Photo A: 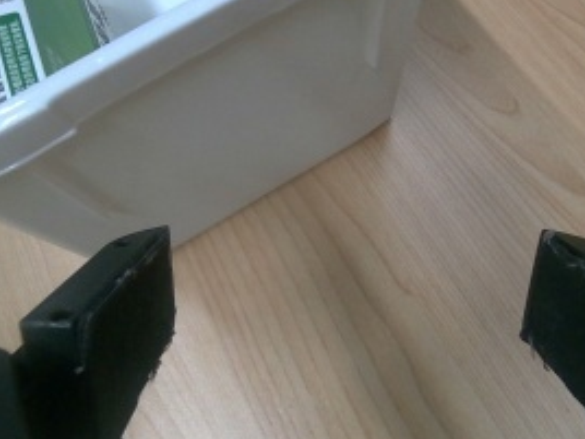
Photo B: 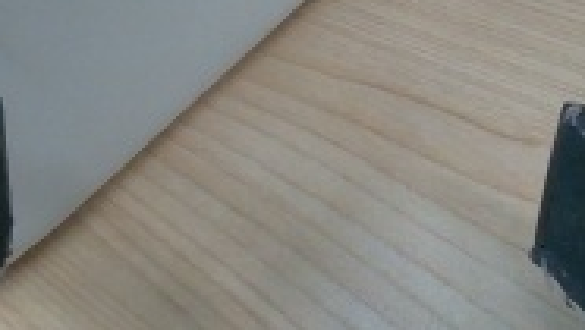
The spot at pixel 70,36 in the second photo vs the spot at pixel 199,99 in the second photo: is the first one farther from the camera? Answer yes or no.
no
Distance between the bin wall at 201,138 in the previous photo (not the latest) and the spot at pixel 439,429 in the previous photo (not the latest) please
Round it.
It's about 0.15 m.
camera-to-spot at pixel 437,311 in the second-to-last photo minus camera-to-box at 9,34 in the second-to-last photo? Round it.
Roughly 0.05 m farther from the camera.
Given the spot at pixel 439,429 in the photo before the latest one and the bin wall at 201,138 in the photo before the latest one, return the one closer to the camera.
Should be the bin wall at 201,138 in the photo before the latest one.
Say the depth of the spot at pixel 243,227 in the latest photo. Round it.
0.15 m, roughly.
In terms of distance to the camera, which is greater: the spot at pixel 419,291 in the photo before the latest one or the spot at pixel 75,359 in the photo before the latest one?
The spot at pixel 419,291 in the photo before the latest one lies farther out.
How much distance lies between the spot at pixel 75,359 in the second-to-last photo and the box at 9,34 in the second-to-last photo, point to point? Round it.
Close to 0.13 m.
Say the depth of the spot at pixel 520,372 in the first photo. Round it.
The depth is 0.19 m.
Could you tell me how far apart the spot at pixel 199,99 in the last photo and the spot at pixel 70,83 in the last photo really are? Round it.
My estimate is 0.05 m.
